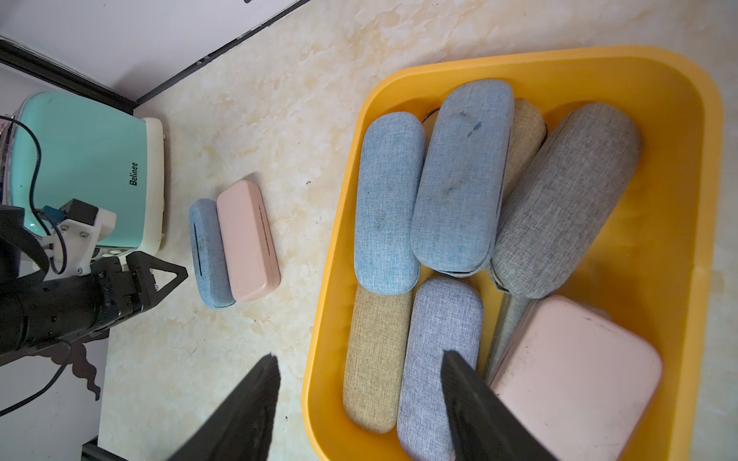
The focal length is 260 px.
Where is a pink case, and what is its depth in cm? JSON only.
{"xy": [242, 212], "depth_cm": 38.7}
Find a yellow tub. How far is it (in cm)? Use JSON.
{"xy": [642, 276], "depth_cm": 18.9}
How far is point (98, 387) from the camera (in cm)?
56.0
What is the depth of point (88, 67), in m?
0.576
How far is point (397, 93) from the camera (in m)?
0.267
